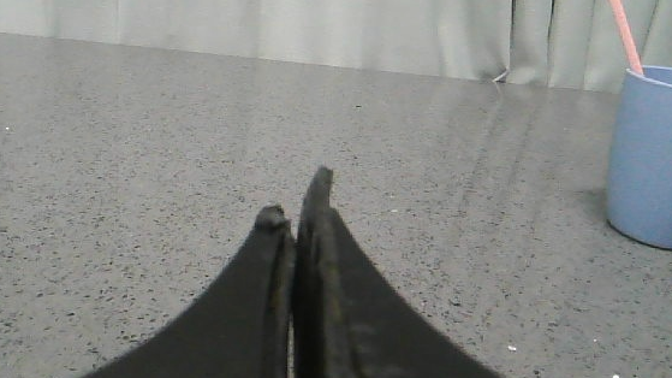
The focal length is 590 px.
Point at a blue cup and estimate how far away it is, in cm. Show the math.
Position in the image: (647, 196)
Edge pixels: (647, 66), (647, 243)
Apparent span = 243 - 66 = 177 px
Physical span: about 11.8 cm
Depth = focal length * physical span / apparent span = 590 * 11.8 / 177 = 39.3 cm
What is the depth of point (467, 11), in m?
0.786
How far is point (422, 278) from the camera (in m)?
0.317
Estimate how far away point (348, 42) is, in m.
0.797
